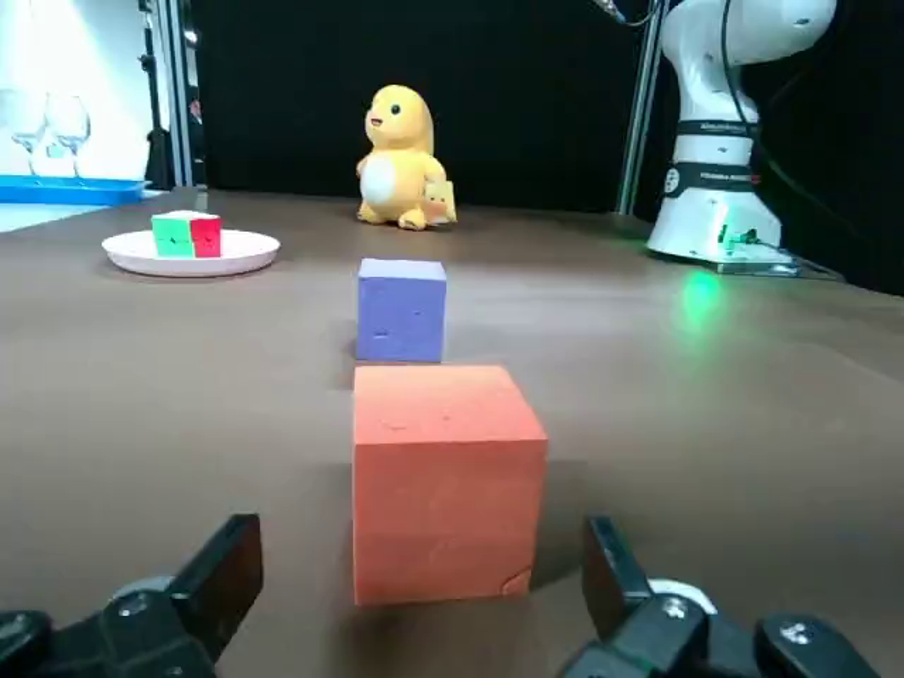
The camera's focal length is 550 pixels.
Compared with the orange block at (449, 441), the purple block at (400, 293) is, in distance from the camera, farther.
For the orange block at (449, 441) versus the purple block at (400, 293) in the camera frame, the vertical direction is down.
